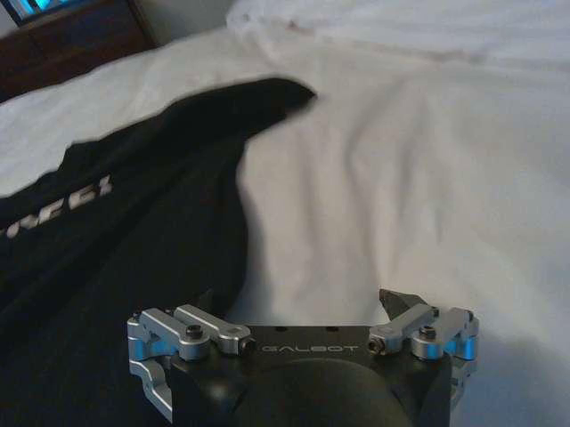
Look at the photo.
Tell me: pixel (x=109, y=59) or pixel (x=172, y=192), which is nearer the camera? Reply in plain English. It looks like pixel (x=172, y=192) is nearer.
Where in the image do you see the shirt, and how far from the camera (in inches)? (x=115, y=241), 12.8 inches
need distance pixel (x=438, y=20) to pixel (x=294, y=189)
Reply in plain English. Best guess: 11.6 inches.
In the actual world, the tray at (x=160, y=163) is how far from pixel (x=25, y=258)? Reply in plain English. I'd need a view that shows the tray, and this one doesn't.
